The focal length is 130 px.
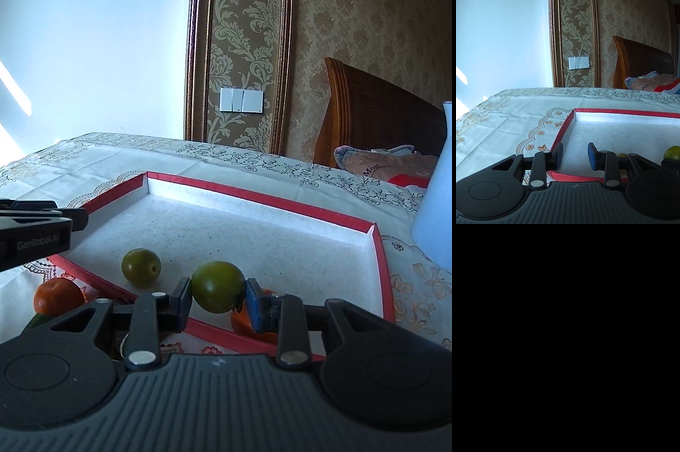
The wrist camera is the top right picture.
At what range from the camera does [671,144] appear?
0.211 metres

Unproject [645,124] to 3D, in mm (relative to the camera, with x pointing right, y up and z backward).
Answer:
(200, -32, -288)

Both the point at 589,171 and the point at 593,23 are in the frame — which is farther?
the point at 593,23

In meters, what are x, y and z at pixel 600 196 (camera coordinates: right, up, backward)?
(0.014, -0.038, -0.049)

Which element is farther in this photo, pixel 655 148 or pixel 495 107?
pixel 495 107

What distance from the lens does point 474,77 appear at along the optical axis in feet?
2.192

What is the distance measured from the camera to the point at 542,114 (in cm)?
38.8

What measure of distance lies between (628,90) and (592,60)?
20.51 inches

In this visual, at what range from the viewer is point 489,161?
0.710 feet

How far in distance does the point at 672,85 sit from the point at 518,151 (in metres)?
1.557

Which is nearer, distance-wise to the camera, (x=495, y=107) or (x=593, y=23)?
(x=495, y=107)

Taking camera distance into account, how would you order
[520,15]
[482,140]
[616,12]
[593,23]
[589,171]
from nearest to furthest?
[589,171]
[482,140]
[520,15]
[593,23]
[616,12]

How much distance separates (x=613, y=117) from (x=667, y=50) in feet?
8.479

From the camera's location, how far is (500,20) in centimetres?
60.4

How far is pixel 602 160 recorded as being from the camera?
9.8 cm

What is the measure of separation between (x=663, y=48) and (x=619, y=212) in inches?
101.00

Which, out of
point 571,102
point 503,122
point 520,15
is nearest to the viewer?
point 503,122

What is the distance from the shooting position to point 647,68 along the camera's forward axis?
1.285 m

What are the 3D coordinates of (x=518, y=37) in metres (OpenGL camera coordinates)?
(-0.331, 0.488, -0.707)

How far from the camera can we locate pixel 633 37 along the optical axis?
3.880 ft

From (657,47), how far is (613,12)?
111.9cm

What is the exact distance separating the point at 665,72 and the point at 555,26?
187.5 centimetres

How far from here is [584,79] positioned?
3.278 feet
